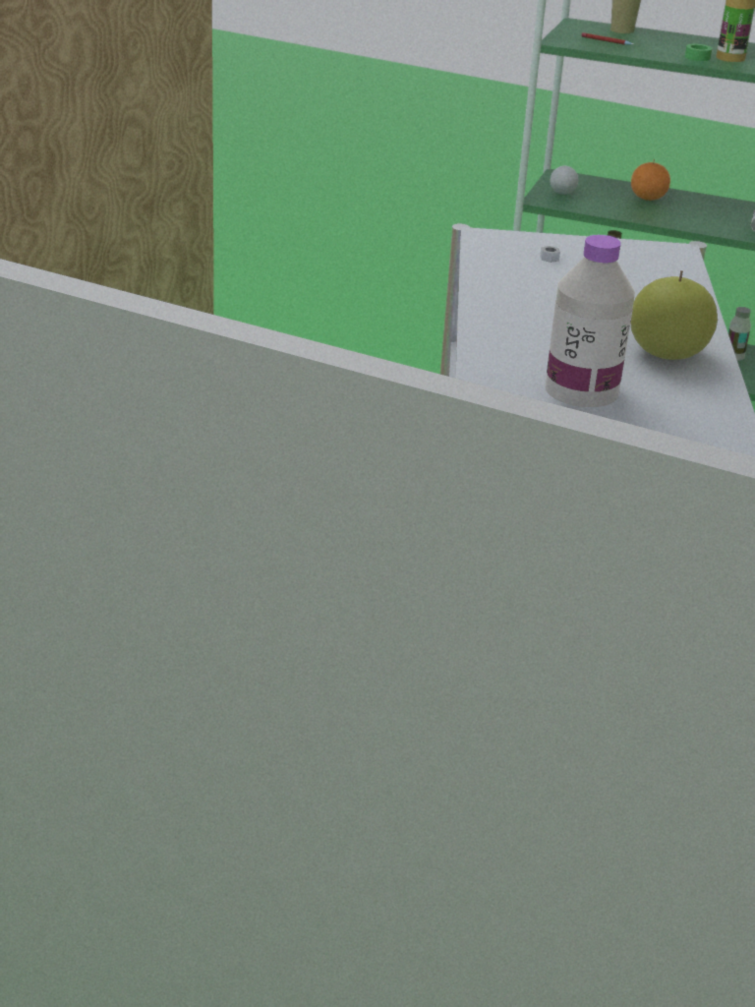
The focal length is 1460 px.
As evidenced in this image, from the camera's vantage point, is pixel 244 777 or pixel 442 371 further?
pixel 442 371

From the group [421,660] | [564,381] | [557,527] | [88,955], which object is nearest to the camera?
[557,527]

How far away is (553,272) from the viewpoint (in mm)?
1522

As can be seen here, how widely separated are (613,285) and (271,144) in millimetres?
4083

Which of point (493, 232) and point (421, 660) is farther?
point (493, 232)

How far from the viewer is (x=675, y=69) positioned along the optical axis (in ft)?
8.760

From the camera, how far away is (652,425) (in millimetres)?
1247

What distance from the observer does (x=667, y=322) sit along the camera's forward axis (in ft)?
4.309

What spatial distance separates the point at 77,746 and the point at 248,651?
0.185m

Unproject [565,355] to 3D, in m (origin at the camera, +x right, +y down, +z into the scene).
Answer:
(0.162, -0.127, 1.252)

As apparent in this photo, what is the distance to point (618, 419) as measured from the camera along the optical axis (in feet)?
4.110

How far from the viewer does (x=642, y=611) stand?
72.9 cm

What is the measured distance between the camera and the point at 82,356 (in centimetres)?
81.5

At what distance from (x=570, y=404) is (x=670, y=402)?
91 millimetres

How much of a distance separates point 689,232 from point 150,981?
2094 mm

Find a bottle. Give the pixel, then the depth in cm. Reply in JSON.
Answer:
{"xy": [591, 327], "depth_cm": 122.9}

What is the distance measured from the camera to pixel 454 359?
1.645 m

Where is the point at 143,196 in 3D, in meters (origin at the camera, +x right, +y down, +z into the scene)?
(-0.283, -0.371, 1.759)
